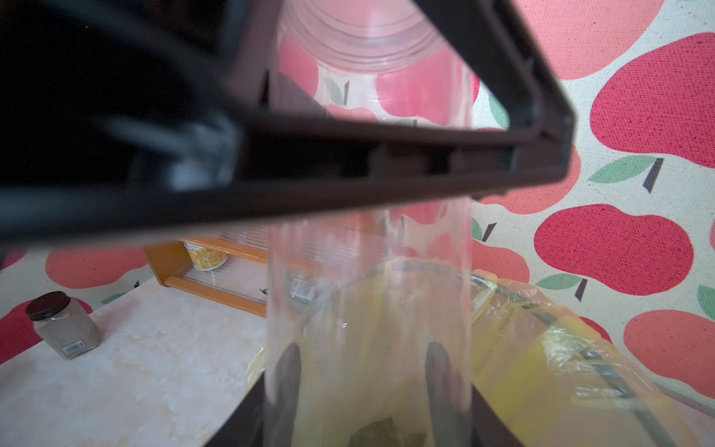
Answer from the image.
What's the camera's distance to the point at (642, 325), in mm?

427 millimetres

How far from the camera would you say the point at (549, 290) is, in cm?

48.0 centimetres

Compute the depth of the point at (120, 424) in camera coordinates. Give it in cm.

35.4 centimetres

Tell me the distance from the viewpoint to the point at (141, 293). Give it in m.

0.534 metres

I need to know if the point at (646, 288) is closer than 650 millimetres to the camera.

yes

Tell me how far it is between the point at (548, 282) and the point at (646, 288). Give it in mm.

128 millimetres

